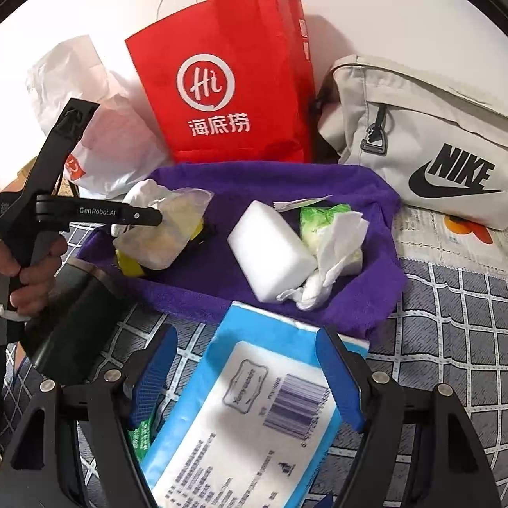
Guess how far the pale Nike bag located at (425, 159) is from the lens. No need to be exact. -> 193 millimetres.
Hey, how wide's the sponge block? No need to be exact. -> 54 millimetres.
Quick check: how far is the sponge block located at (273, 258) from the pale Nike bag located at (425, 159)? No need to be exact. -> 211 millimetres.
